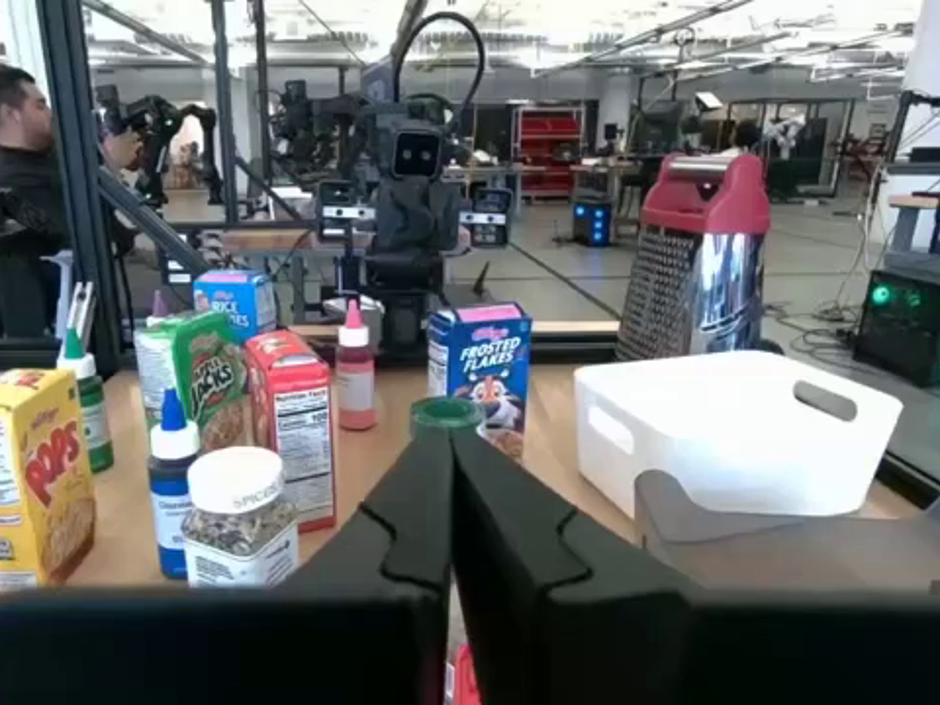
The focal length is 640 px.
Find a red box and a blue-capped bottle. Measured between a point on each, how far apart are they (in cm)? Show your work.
Red box: at (288, 373), depth ~ 40.2 cm
Blue-capped bottle: at (175, 433), depth ~ 37.1 cm
Offset in the image plane ~ 7.0 cm
Depth offset = 40.2 - 37.1 = 3.1 cm
Distance = sqrt(offset in the image plane**2 + depth offset**2) = sqrt(7.0**2 + 3.1**2) = 7.7 cm
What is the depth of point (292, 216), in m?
2.24
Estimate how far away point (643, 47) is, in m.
4.50
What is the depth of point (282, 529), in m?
0.31
